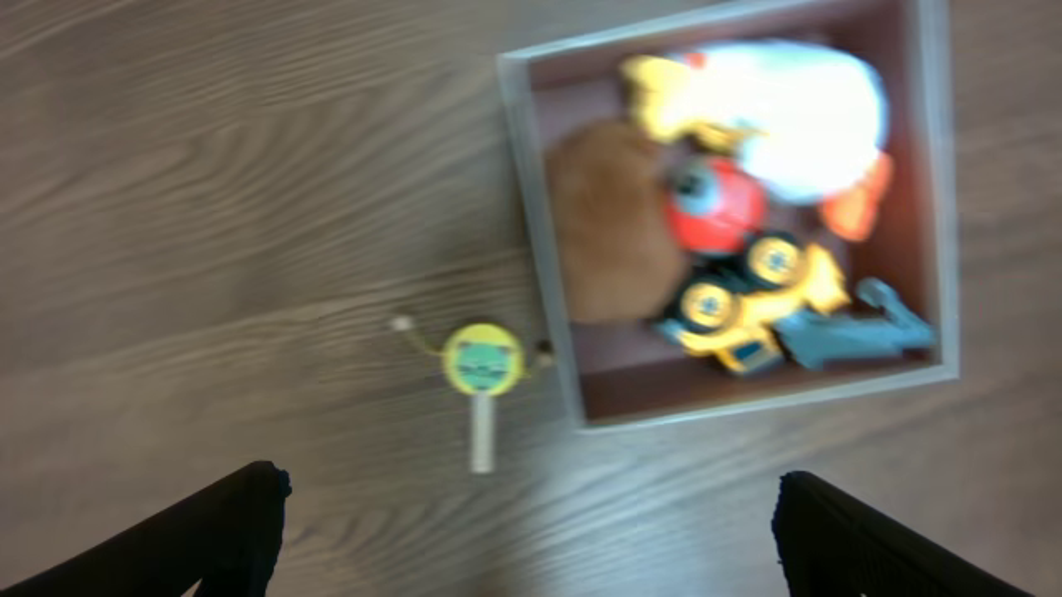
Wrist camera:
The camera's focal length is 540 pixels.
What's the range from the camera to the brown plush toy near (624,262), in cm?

27.5 cm

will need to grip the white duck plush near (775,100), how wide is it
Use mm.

68 mm

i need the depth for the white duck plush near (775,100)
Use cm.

27.8 cm

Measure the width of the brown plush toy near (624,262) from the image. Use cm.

5.6 cm

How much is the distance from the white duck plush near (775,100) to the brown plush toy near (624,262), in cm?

11.6 cm

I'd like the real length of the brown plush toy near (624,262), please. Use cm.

10.7 cm

